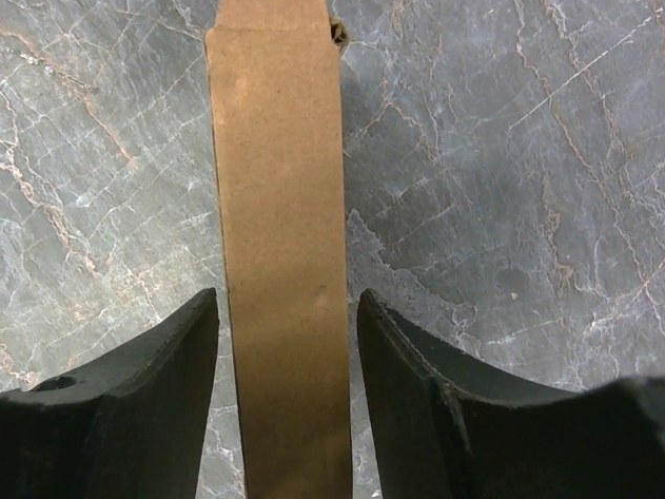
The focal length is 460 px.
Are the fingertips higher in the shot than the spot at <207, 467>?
Yes.

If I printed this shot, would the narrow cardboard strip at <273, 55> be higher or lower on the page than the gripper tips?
Higher.

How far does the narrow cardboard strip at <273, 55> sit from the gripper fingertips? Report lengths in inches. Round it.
3 inches.

